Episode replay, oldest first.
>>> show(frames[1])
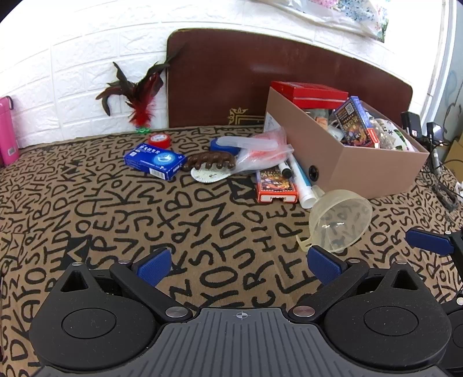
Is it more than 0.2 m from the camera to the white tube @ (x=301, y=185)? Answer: yep
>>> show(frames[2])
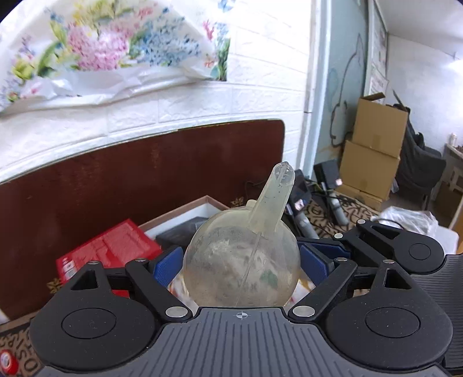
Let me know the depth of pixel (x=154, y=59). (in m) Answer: 0.283
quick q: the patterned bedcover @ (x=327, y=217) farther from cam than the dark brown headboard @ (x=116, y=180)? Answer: yep
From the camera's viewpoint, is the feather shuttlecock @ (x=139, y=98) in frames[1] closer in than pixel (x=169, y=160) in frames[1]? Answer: nope
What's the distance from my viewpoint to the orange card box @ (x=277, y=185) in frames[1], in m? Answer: 0.334
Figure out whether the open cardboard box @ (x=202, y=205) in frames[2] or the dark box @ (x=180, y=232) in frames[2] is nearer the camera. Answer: dark box
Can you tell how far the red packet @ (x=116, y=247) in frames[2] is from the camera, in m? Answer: 0.241
